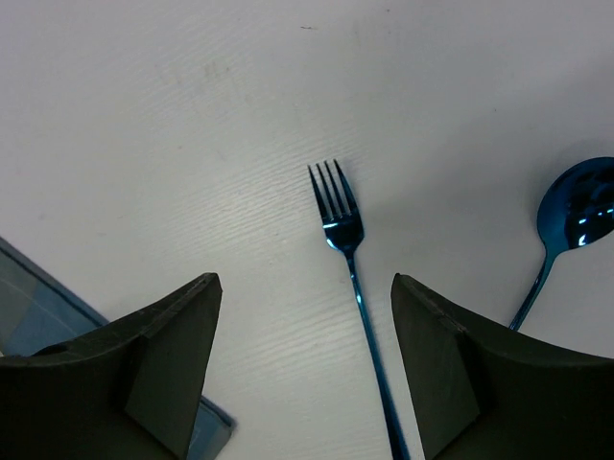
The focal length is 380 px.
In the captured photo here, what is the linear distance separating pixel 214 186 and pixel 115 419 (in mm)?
189

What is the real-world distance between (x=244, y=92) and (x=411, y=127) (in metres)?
0.10

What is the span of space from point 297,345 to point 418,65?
0.614 feet

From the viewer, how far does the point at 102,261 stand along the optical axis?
0.27 metres

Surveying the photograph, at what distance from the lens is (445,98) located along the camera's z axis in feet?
0.69

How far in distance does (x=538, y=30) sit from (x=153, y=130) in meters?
0.23

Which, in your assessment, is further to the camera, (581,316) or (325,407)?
(325,407)

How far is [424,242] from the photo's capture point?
225 mm

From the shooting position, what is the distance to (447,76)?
209 millimetres

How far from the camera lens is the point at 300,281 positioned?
244 millimetres

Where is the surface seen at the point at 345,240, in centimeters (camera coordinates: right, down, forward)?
(2.6, 0.7, 23.1)

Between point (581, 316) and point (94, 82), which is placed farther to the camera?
point (94, 82)

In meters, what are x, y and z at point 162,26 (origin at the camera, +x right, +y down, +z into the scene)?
(-0.090, -0.129, 0.239)

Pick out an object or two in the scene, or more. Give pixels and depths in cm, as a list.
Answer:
- mat (37,296): 28.7 cm
- spoon (576,207): 18.3 cm
- fork (338,220): 23.1 cm

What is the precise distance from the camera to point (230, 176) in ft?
0.80

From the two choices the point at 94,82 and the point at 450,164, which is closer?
the point at 450,164

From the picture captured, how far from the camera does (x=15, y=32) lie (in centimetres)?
26.2

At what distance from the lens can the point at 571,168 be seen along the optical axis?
18.8cm
